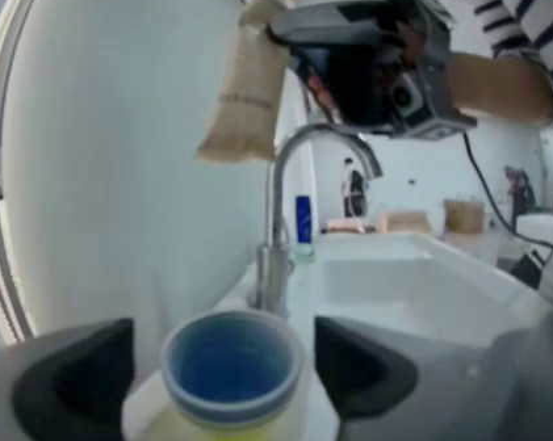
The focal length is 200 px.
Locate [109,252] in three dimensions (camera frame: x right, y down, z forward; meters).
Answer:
(-0.221, 0.045, 0.203)

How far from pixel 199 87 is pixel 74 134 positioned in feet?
1.401

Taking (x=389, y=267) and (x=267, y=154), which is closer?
(x=267, y=154)

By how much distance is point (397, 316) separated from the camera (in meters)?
0.398

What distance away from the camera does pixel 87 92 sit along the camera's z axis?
0.539ft

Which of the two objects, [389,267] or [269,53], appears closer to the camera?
[269,53]

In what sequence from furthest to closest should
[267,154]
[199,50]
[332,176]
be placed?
[332,176]
[199,50]
[267,154]

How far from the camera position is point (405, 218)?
219.9cm

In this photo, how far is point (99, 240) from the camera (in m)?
0.189

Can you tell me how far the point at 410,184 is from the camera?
3.743 metres

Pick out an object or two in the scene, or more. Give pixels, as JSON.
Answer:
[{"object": "cup", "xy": [231, 372]}]

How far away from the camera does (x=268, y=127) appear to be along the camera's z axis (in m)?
0.107

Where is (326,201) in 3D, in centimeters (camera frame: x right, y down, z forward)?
(99.8, -37.7, 399.5)

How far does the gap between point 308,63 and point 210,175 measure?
0.416m

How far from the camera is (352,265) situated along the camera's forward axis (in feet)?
1.718

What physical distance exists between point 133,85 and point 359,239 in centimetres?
80.7

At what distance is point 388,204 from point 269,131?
427.5cm

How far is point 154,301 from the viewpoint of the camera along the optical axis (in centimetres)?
27.1
